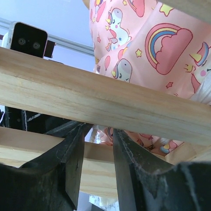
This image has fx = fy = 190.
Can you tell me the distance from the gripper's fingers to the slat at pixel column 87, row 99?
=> The slat at pixel column 87, row 99 is 4.7 cm away.
